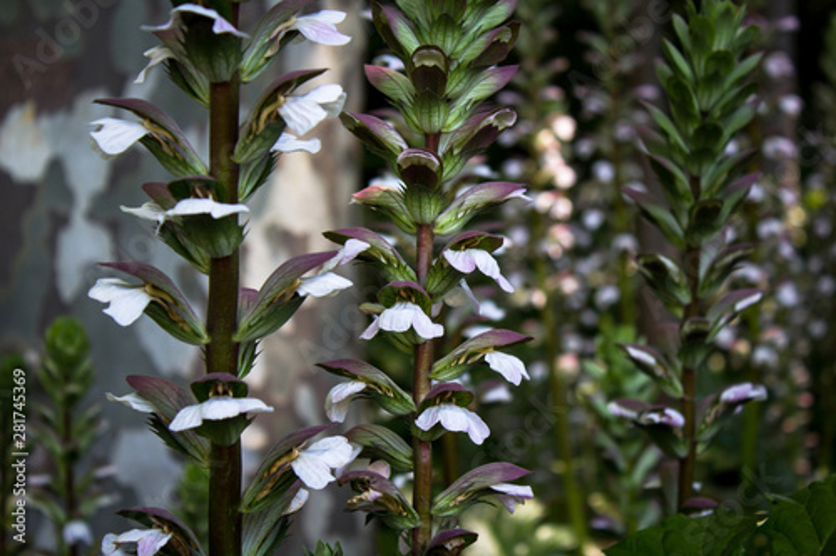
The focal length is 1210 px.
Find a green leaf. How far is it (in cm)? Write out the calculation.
Position in the image: (657, 216)
Opposite edges: (624, 187), (684, 242)
Size in the image = sqrt((684 - 624)^2 + (242 - 187)^2) = 81 px
Actual size ≈ 5.0 cm
Depth = focal length * actual size / size in the image = 1210 * 5.0 / 81 = 74.7 cm
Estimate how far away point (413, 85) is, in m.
0.591
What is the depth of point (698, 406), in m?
0.760
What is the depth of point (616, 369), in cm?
105.8
